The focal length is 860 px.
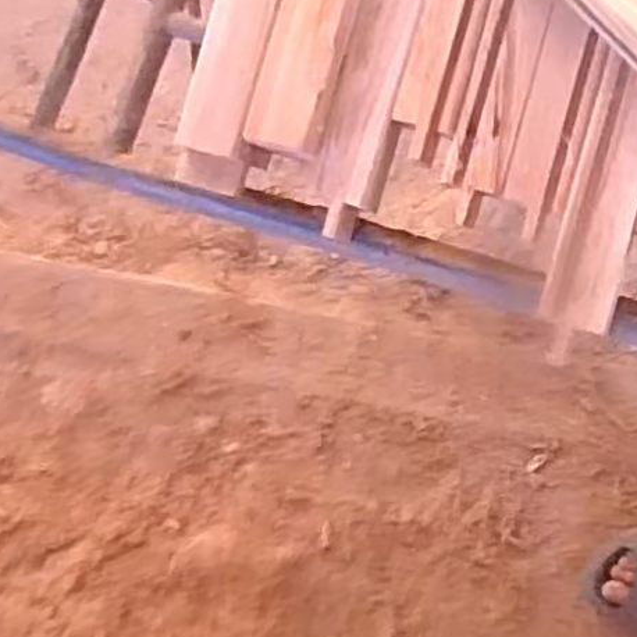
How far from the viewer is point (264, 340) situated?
125.8 centimetres

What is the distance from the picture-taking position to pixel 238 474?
122.9 cm

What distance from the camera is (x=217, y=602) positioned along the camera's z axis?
125.4 centimetres

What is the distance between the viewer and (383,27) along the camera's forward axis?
2.168 ft

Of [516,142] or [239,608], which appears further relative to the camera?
[239,608]

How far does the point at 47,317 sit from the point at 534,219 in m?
0.901

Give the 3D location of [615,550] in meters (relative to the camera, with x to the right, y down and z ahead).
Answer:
(0.396, 0.308, 1.133)

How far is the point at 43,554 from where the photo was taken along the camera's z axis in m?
1.330

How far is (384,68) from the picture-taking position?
66.1 cm

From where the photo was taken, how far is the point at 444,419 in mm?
1152

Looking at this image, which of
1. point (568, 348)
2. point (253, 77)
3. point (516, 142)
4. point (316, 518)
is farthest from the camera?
point (316, 518)

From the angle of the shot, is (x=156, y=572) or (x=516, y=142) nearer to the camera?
(x=516, y=142)

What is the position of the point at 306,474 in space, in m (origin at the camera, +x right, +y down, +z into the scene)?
(-0.011, 0.213, 1.230)

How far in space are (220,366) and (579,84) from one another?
762 mm

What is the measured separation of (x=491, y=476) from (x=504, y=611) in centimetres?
17.5

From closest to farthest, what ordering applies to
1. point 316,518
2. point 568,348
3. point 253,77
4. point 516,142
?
point 516,142, point 253,77, point 568,348, point 316,518

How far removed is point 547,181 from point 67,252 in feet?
2.817

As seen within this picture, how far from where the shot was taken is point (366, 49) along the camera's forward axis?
2.180 ft

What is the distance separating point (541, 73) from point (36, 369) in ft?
3.033

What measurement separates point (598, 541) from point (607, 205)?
27.16 inches

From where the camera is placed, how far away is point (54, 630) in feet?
4.250

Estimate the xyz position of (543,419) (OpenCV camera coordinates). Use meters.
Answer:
(0.309, 0.138, 1.169)

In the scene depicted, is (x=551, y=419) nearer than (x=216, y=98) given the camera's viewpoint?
No
